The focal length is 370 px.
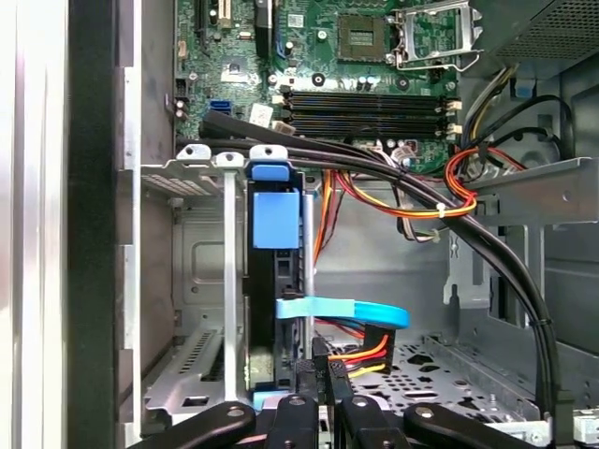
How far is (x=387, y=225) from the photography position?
34.0 centimetres

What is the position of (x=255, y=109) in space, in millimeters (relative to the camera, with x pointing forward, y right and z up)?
(243, -29, 78)

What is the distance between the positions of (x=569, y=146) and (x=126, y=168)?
36.7 cm

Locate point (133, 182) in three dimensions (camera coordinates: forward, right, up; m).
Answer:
(0.158, -0.071, 0.020)

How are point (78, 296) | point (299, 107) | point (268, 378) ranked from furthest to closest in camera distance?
point (299, 107), point (268, 378), point (78, 296)

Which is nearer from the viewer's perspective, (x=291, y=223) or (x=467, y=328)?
(x=291, y=223)

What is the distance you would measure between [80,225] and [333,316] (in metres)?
0.116

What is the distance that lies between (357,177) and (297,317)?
0.181 metres

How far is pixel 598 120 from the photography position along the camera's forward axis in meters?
0.307

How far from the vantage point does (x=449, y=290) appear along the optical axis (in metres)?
0.282

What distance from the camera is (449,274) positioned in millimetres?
281

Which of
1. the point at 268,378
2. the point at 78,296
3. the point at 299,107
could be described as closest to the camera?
the point at 78,296

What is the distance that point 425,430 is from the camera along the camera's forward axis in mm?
101

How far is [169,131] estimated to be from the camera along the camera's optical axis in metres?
0.300

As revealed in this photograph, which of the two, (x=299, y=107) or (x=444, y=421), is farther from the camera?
(x=299, y=107)

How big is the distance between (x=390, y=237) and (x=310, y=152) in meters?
0.135

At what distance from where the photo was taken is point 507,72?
1.040ft

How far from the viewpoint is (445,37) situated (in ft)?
1.070

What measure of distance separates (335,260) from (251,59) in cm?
18.8

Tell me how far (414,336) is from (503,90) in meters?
0.242

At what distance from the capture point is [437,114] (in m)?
0.321

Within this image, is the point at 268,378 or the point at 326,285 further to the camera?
the point at 326,285

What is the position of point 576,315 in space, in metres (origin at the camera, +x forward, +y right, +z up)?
(0.255, 0.193, -0.061)
